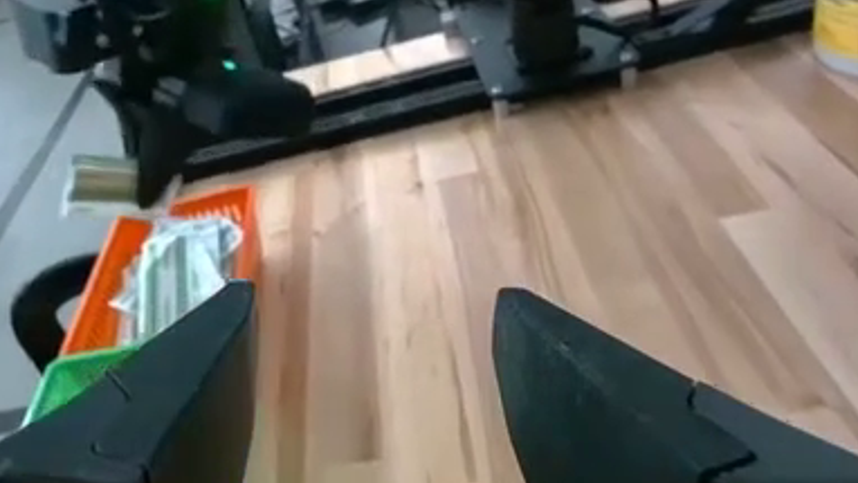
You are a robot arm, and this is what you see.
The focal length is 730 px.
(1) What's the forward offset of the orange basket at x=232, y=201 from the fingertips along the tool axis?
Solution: 404 mm.
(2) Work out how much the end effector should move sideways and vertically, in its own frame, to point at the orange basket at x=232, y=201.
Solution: Left: 78 mm, down: 124 mm.
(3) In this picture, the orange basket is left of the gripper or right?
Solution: Left.
